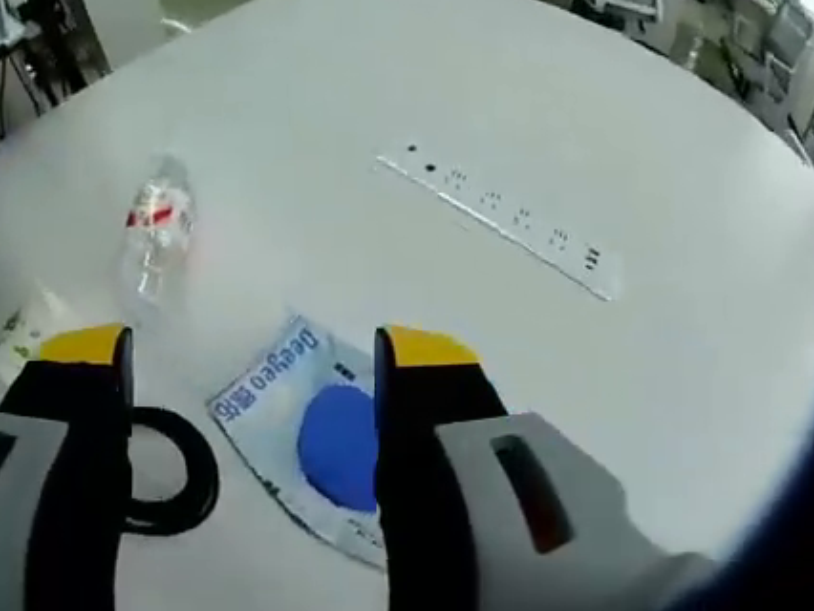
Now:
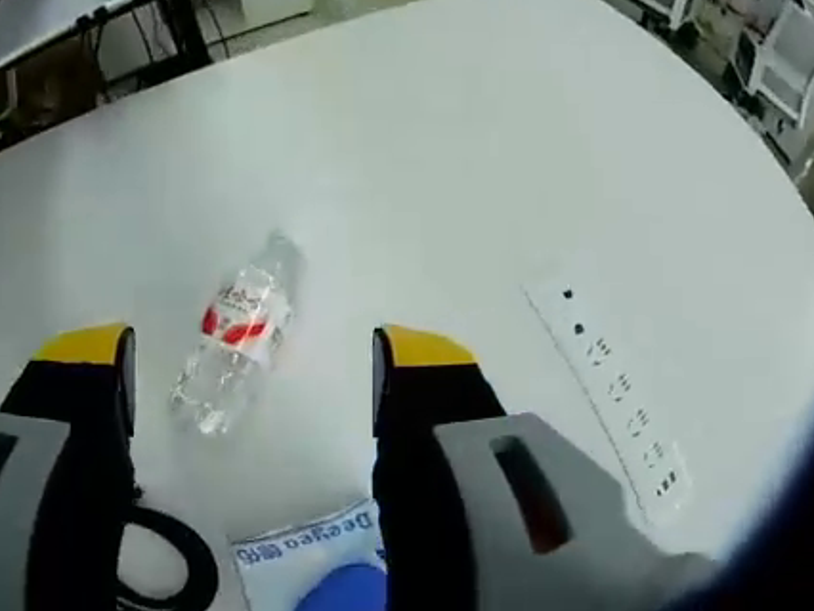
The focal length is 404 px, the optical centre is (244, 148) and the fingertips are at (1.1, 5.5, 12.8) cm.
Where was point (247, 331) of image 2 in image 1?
[159, 215]
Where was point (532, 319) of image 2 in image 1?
[384, 171]
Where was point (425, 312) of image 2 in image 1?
[306, 201]
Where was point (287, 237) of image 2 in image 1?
[176, 157]
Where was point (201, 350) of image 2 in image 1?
[127, 241]
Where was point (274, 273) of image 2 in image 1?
[170, 178]
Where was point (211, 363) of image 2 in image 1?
[136, 246]
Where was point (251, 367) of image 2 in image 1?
[170, 240]
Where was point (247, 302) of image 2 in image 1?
[154, 198]
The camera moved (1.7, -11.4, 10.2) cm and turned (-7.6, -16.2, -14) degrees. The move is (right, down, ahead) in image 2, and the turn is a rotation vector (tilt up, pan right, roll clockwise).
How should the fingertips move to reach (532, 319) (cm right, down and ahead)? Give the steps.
In image 1: (384, 171)
Lens distortion: too large to triangulate
Estimated depth ≈ 23.8 cm
Right of the camera ≈ 22.8 cm
Down from the camera ≈ 13.6 cm
Offset = (right, down, depth) - fingertips = (22.8, 13.6, 23.8) - (1.1, 5.5, 12.8) = (21.7, 8.1, 11.0) cm
Is that point where the fingertips would close? no
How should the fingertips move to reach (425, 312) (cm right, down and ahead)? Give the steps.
In image 1: (306, 201)
Lens distortion: too large to triangulate
Estimated depth ≈ 27.2 cm
Right of the camera ≈ 14.0 cm
Down from the camera ≈ 12.7 cm
Offset = (right, down, depth) - fingertips = (14.0, 12.7, 27.2) - (1.1, 5.5, 12.8) = (12.9, 7.2, 14.4) cm
Is that point where the fingertips would close? no
